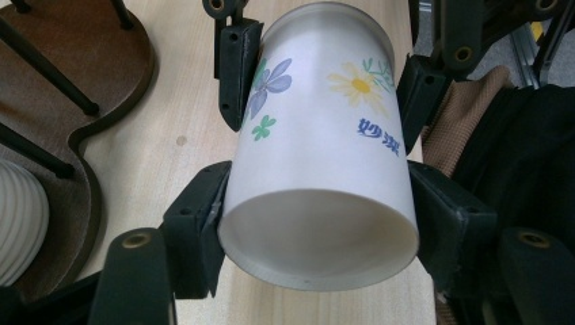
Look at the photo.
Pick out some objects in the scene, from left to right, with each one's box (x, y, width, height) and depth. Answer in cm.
white plate: [0, 161, 49, 125]; 13.0 cm
brown wooden rack: [0, 0, 155, 301]; 18.2 cm

